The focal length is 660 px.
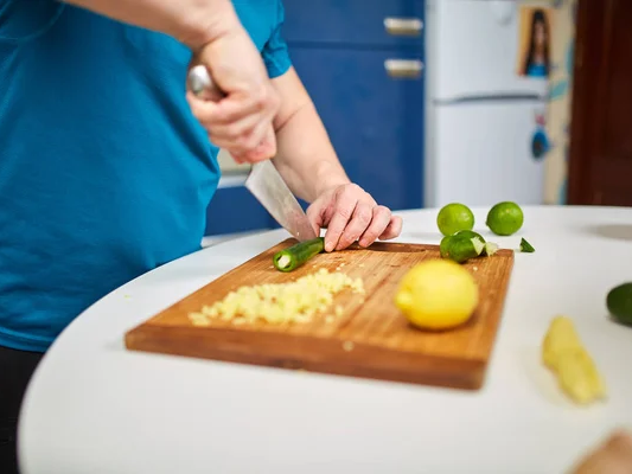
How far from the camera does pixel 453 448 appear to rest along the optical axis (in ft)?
1.94

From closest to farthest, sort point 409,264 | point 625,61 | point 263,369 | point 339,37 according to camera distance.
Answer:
point 263,369 → point 409,264 → point 339,37 → point 625,61

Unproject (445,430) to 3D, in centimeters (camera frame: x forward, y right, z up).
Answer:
(62, 12, -18)

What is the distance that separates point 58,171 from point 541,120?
327 cm

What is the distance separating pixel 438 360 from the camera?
707mm

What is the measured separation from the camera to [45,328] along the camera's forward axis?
1140mm

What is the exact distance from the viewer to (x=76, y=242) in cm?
114

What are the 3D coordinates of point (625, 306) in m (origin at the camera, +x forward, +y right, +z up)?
(0.83, 0.39, -0.09)

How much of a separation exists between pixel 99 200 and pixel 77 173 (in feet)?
0.19

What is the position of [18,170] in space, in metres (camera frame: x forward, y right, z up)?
(1.09, -0.49, 0.11)

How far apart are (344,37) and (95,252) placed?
2218 mm

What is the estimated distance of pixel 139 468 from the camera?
589 millimetres

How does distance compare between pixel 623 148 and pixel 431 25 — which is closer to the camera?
pixel 431 25

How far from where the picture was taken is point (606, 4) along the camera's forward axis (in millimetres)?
3867

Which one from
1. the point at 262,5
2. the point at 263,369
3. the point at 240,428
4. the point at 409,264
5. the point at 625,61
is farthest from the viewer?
the point at 625,61

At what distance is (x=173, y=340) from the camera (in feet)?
2.65

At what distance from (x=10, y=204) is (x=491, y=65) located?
2912mm

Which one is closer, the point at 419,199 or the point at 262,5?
the point at 262,5

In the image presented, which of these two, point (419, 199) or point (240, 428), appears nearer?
point (240, 428)

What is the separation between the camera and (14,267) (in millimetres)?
1136

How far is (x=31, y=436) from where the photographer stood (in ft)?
2.09

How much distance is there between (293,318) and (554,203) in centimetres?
351

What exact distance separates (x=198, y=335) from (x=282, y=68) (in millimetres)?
856
